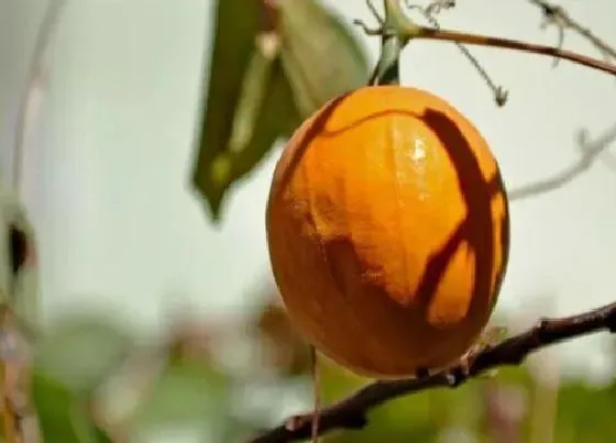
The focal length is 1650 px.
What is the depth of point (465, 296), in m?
0.335
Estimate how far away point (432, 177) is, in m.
0.335
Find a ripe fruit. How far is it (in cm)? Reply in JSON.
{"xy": [387, 231], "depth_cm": 33.1}
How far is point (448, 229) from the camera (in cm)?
33.3
